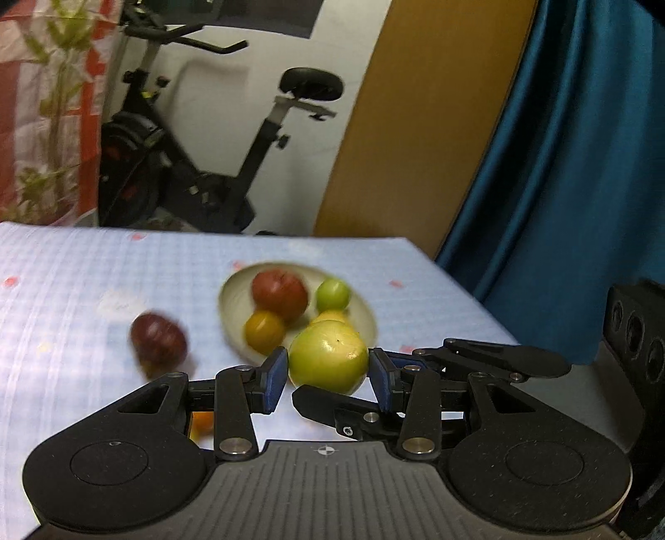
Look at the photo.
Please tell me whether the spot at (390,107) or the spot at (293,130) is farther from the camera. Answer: The spot at (293,130).
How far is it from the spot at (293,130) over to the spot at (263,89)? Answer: 22.0 cm.
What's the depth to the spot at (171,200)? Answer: 109.0 cm.
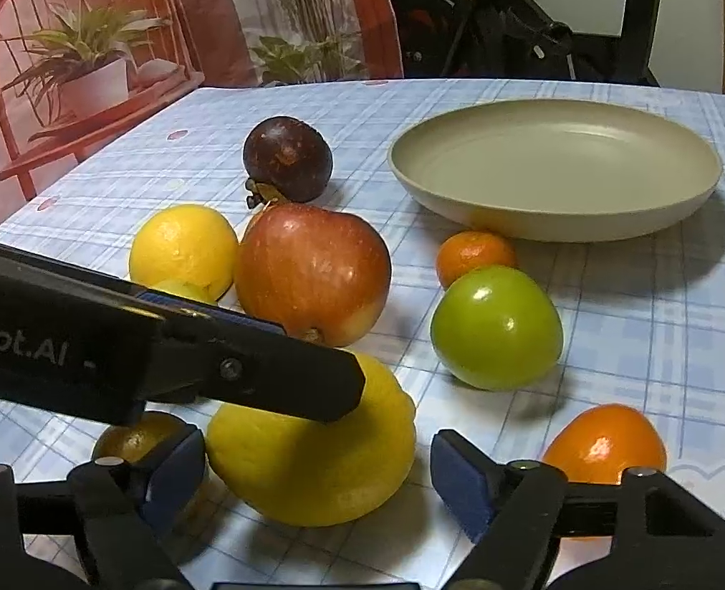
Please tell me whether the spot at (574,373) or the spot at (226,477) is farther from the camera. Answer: The spot at (574,373).
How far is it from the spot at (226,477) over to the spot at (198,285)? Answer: 12.4 cm.
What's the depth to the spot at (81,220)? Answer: 42.2 cm.
